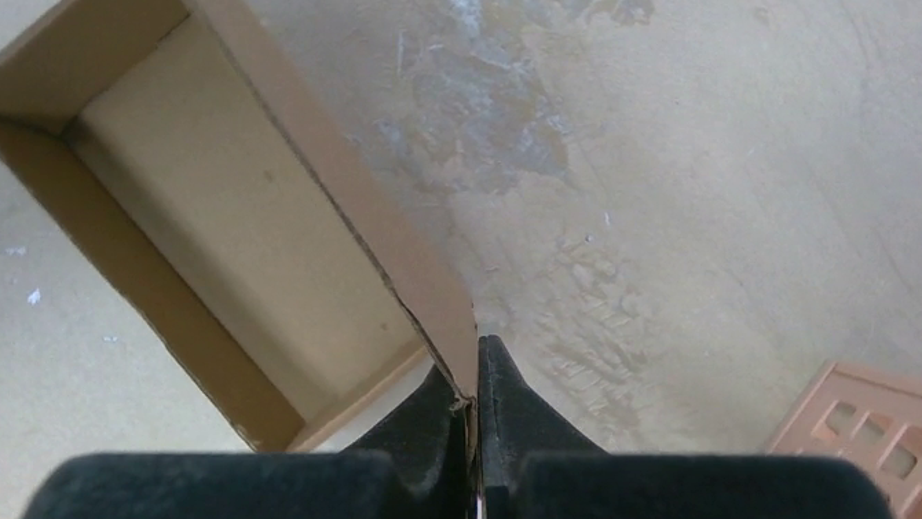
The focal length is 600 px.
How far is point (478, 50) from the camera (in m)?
0.277
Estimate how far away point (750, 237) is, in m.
0.292
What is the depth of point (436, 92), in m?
0.276
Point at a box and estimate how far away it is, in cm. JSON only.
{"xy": [142, 109], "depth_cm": 25.4}
